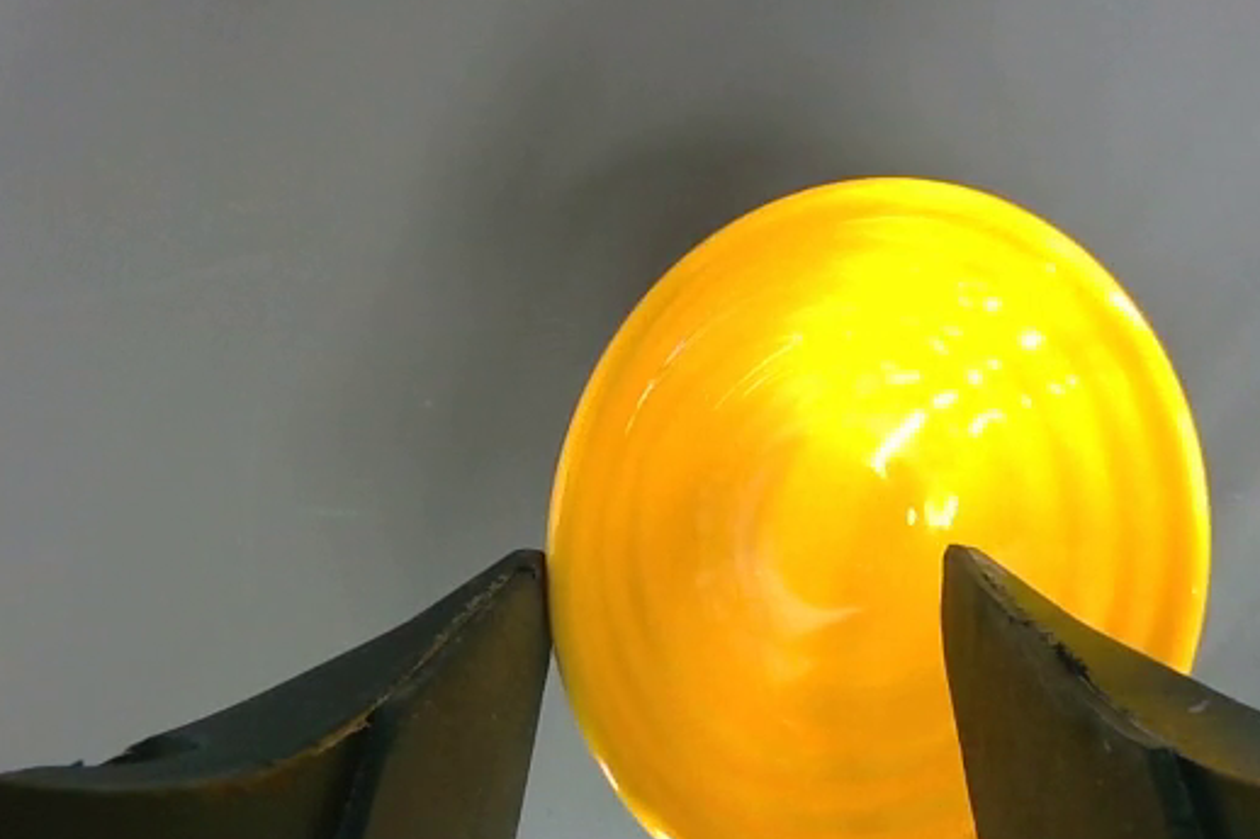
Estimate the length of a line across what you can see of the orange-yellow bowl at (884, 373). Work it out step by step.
Actual size: about 11.5 cm
Edges: (631, 808), (1102, 270)
Apparent size = sqrt((1102 - 631)^2 + (808 - 270)^2) = 715 px
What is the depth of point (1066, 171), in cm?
21.4
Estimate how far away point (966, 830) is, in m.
0.16
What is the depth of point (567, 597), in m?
0.15
